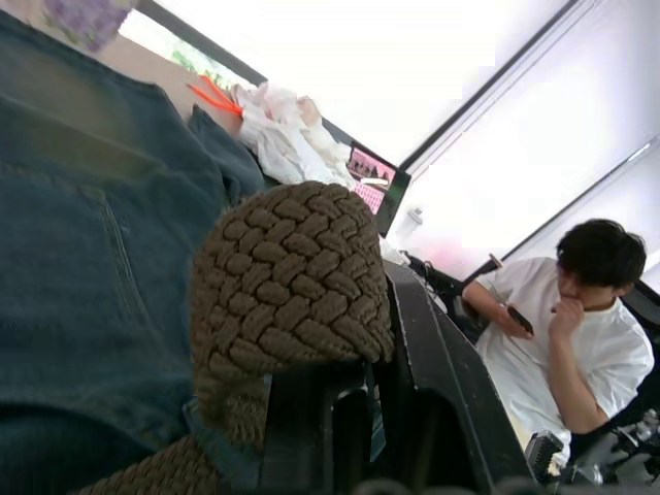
* **the seated person near (552,330) camera distance:** 108.3 cm
* **the braided belt near (290,272) z distance from camera:** 6.3 cm
* **the spot at pixel (347,314) depth value:** 6.1 cm
* **farther item, the spot at pixel (294,314) vs the spot at pixel (63,376):** the spot at pixel (63,376)
* **Euclidean distance the seated person near (552,330) to the braided belt near (290,272):** 120.6 cm
